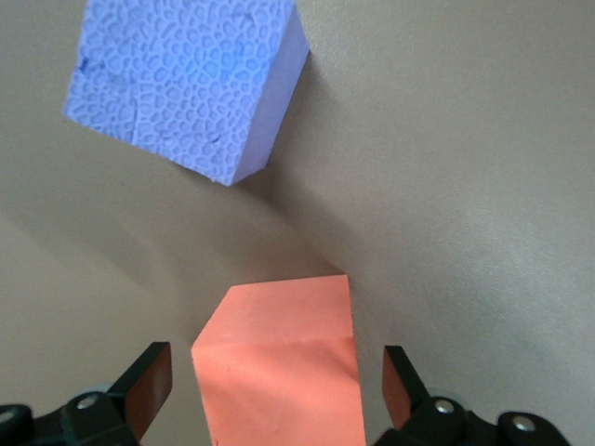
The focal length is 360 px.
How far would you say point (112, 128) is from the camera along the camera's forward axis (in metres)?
0.116

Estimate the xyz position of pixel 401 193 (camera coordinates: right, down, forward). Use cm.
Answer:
(4.9, -1.6, 17.4)

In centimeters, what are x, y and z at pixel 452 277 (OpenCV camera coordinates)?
(7.7, 2.6, 18.2)

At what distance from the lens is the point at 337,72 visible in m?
0.164

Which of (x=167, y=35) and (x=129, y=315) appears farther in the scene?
(x=129, y=315)

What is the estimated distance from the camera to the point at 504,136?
16.4cm

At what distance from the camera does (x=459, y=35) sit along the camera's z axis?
156 millimetres

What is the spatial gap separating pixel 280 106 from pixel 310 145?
0.029 metres

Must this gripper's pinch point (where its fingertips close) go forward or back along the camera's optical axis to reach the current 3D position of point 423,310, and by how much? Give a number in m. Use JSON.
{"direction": "forward", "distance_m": 0.023}

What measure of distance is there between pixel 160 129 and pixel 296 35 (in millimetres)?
55

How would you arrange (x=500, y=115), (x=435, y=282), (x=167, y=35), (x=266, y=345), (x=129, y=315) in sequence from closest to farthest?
(x=167, y=35) → (x=266, y=345) → (x=500, y=115) → (x=435, y=282) → (x=129, y=315)

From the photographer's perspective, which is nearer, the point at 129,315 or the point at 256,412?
the point at 256,412

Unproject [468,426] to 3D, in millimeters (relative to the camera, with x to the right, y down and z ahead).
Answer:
(47, 56, 100)

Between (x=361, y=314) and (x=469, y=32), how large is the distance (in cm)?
14.2

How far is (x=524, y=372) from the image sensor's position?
19.1 centimetres

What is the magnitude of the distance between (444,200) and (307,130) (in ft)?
0.243

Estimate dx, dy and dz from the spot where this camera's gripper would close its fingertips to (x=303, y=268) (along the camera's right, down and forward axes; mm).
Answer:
(12, -41, 23)

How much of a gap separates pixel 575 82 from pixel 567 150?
0.029m

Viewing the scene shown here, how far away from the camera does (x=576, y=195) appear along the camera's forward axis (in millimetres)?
167

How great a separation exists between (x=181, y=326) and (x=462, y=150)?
0.173 m

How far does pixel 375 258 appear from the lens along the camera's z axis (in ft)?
0.601

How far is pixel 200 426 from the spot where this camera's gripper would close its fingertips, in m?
0.094

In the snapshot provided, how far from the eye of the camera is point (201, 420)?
0.217 m

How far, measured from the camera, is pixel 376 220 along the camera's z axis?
0.179 m

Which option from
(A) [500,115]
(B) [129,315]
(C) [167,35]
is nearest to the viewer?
(C) [167,35]

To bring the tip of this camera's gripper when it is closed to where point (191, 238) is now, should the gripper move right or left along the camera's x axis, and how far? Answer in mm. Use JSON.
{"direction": "left", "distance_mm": 47}

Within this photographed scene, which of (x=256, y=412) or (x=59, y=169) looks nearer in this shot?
(x=256, y=412)
